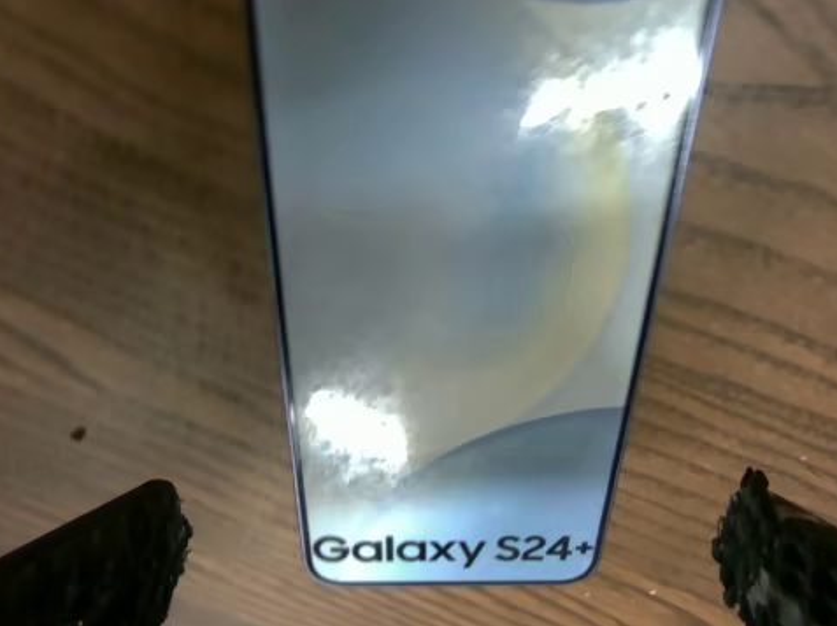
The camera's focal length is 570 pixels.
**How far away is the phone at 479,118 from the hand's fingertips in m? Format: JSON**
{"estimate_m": 0.068}

